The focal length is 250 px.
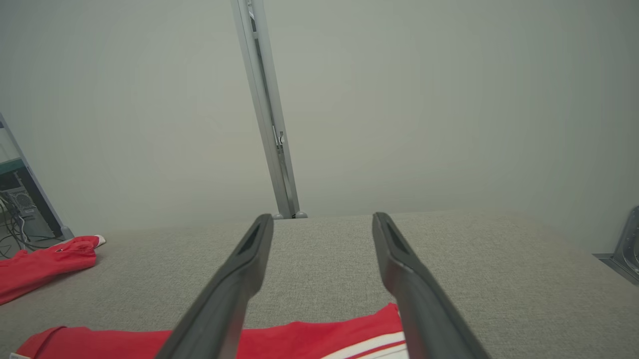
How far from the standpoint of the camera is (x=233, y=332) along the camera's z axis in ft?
0.218

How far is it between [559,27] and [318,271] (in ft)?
2.382

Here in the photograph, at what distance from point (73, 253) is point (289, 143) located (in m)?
0.520

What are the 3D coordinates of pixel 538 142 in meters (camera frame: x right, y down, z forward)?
(0.548, -0.141, 0.600)

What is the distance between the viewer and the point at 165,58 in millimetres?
655

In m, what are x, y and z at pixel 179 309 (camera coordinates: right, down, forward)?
(-0.165, 0.130, 0.287)

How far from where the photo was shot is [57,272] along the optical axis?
371mm

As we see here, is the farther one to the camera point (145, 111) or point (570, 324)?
point (145, 111)

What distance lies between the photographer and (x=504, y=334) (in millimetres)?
220

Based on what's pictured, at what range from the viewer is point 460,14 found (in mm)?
527

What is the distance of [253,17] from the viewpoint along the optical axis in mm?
599

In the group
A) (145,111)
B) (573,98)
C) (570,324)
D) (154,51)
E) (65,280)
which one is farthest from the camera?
(145,111)

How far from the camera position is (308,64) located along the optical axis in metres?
0.620

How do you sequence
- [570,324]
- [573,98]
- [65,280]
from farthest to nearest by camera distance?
1. [573,98]
2. [65,280]
3. [570,324]

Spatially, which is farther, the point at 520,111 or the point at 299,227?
the point at 520,111

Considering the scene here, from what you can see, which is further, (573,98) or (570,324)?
(573,98)

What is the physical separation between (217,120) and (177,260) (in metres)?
0.461

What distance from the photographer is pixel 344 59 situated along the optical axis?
60.2 cm

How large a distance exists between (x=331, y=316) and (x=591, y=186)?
0.802 meters

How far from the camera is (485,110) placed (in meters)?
0.593

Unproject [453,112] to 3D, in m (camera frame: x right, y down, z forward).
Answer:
(0.331, -0.216, 0.608)

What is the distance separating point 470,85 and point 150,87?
0.853 metres

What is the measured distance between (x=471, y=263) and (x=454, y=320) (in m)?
0.297
